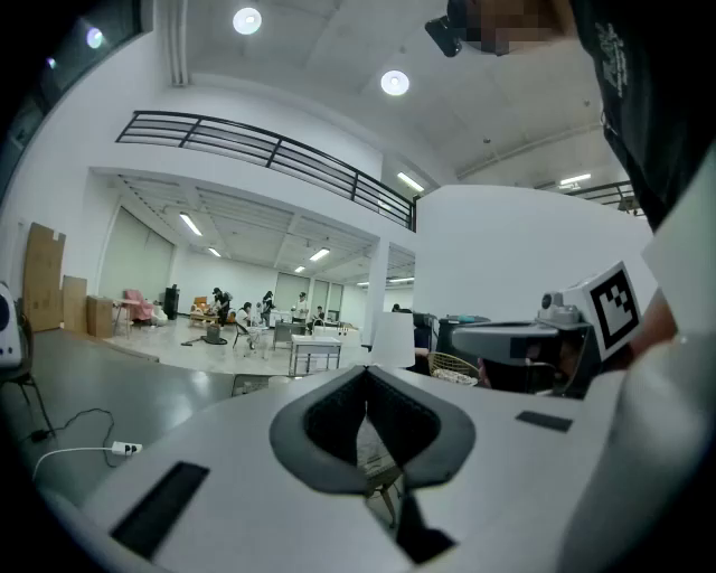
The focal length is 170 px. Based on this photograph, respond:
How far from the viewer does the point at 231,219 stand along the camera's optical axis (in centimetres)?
300.4

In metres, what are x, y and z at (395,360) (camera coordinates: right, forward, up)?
(0.112, 0.522, -0.248)

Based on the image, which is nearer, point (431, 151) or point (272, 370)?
point (272, 370)

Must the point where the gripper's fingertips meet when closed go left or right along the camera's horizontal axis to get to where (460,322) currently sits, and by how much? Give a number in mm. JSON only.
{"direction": "right", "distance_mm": 1055}

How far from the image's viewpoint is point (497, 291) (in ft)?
7.273

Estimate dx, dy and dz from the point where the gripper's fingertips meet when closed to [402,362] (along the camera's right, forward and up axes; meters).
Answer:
(0.127, 0.415, -0.201)

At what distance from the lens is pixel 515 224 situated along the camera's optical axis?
6.778 ft

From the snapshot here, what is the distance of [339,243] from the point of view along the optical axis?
4074 millimetres

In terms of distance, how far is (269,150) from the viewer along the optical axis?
208.5cm

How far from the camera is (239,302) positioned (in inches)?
223.93

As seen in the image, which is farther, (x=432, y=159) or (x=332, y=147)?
(x=432, y=159)

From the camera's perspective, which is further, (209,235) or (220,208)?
(209,235)

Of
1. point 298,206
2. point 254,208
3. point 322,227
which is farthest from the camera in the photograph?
point 322,227

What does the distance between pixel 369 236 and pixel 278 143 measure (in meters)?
2.297

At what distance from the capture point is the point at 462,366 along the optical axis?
1.512 m

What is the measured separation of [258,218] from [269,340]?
3.556 m

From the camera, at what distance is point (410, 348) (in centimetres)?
55.6

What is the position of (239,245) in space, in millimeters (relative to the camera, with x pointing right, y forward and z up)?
(-3739, 4499, 1231)

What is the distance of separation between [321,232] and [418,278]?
229.1cm

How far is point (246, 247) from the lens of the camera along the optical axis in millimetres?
4691

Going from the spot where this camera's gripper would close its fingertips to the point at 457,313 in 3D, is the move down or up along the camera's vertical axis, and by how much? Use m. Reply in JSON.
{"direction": "down", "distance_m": 0.440}

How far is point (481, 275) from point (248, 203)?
13.548 feet

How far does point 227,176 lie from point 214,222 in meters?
2.121

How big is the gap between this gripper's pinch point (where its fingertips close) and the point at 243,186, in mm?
2738

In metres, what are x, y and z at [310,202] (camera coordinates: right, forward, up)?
(-0.762, 2.331, 1.254)

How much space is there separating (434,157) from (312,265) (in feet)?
17.665

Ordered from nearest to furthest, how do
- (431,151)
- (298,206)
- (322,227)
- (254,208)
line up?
(298,206), (254,208), (322,227), (431,151)
